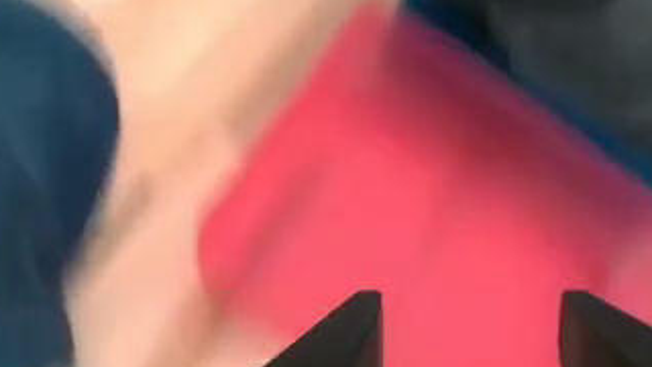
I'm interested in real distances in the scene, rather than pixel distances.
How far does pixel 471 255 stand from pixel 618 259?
111 millimetres

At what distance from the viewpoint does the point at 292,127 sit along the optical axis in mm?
420

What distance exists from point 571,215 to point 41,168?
12.82 inches

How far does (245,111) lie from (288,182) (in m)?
0.05

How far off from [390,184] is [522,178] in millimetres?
95

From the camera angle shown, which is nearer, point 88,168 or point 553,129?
point 88,168

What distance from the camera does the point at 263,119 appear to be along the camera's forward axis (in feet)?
1.37

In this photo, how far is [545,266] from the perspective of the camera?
1.434 ft

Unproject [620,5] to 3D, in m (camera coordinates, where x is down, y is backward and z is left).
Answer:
(-0.115, -0.407, -0.190)

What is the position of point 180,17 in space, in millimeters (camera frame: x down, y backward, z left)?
(-103, -429, 88)

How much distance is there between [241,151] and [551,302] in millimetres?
225

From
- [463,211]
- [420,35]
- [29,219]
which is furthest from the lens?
[463,211]

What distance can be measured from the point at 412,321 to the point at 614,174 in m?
0.16

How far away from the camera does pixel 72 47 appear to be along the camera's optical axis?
375mm

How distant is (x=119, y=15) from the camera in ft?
1.37

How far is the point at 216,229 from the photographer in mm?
381

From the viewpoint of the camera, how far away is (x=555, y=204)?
1.452 ft

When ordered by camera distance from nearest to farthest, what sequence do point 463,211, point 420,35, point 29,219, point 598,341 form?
point 598,341
point 29,219
point 420,35
point 463,211

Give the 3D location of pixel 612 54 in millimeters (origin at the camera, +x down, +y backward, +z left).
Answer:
(-84, -410, -186)

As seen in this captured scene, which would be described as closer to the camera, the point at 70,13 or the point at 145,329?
the point at 145,329

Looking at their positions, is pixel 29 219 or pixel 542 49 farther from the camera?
pixel 542 49

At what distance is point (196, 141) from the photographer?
39.8 cm

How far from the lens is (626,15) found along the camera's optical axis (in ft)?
1.34
